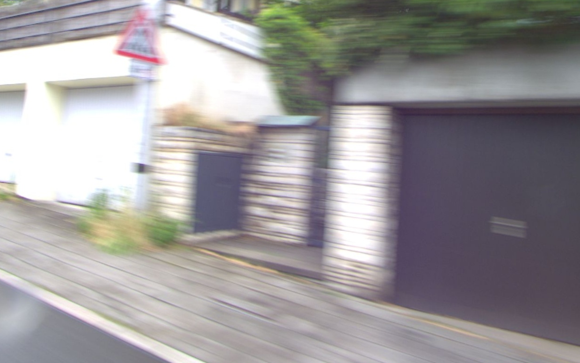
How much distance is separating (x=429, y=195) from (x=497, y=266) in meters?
0.97

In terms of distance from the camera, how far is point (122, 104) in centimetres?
793

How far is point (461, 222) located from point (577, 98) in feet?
5.33

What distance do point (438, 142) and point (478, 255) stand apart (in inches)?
48.3

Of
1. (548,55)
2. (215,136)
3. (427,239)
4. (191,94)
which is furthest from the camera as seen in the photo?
(191,94)

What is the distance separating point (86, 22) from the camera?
8.23 m

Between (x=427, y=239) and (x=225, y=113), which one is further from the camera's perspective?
(x=225, y=113)

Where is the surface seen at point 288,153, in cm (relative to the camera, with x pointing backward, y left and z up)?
(-736, 3, 43)

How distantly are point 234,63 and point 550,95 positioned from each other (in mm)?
5375

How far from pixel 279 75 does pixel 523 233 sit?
5937mm

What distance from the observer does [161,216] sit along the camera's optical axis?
21.6 ft

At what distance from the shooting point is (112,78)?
7.60 m

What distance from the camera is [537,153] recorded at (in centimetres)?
467

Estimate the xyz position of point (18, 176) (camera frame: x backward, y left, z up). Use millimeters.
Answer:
(-9573, 5696, 108)

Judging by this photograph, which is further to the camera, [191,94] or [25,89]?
[25,89]

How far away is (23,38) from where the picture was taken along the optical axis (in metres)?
9.26

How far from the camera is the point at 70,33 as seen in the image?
8.49m

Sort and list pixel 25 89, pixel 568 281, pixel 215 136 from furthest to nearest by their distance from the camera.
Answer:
1. pixel 25 89
2. pixel 215 136
3. pixel 568 281

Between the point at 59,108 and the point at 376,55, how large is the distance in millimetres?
6593

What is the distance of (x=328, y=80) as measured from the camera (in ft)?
37.3

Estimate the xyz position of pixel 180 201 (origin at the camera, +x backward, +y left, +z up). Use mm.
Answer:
(-6480, 1538, -267)

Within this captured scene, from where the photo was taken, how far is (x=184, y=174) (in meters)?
6.46

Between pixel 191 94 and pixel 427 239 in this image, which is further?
pixel 191 94
